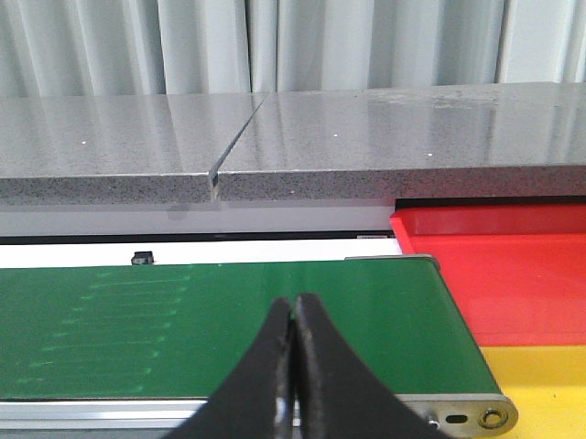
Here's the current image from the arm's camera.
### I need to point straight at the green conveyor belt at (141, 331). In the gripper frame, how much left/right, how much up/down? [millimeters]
left 107 mm / down 119 mm

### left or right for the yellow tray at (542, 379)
right

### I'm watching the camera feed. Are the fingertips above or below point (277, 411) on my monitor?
above

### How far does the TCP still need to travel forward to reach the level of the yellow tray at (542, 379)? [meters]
0.175 m

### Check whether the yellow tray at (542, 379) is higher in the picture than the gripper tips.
no

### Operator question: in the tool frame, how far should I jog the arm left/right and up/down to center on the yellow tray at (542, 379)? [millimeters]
right 183 mm / down 166 mm

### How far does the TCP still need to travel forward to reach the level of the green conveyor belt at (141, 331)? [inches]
6.5 in

